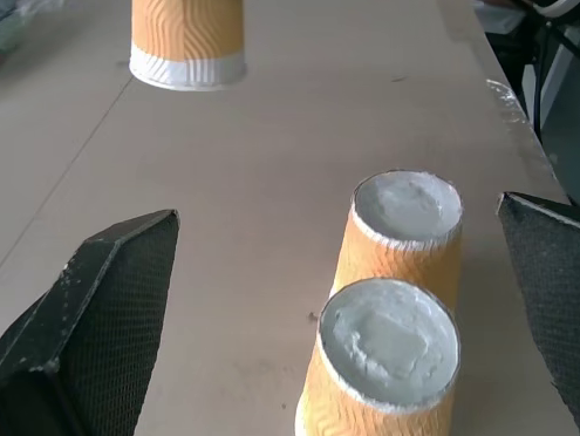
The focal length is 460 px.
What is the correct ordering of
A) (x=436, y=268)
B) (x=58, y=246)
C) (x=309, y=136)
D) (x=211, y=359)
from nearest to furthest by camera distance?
(x=436, y=268) < (x=211, y=359) < (x=58, y=246) < (x=309, y=136)

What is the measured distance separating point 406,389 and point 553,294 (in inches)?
3.60

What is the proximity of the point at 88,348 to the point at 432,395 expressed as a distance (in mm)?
127

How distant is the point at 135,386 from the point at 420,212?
15.9 centimetres

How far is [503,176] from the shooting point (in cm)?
34.8

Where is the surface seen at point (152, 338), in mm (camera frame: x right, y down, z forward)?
(-25, 22, 86)

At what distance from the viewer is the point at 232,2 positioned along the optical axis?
234mm

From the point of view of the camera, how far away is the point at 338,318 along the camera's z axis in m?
0.177

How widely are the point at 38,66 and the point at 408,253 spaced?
0.507 m

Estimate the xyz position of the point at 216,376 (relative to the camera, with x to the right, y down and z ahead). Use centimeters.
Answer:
(-3.9, 8.4, 24.9)

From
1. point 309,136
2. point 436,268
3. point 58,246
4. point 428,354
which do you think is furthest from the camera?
point 309,136

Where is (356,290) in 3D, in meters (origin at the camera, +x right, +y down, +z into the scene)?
(0.027, 0.029, 0.185)

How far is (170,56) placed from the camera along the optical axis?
240mm

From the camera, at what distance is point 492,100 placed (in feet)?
1.383

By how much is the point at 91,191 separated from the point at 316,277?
0.643 ft

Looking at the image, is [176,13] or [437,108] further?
[437,108]

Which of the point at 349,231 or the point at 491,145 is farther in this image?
the point at 491,145

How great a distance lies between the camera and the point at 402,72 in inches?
18.40

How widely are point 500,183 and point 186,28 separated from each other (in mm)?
248

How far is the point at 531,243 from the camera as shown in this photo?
0.082 metres

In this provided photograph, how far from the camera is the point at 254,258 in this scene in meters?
0.307

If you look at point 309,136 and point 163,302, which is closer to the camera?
point 163,302

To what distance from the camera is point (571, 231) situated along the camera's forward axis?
7.0 centimetres
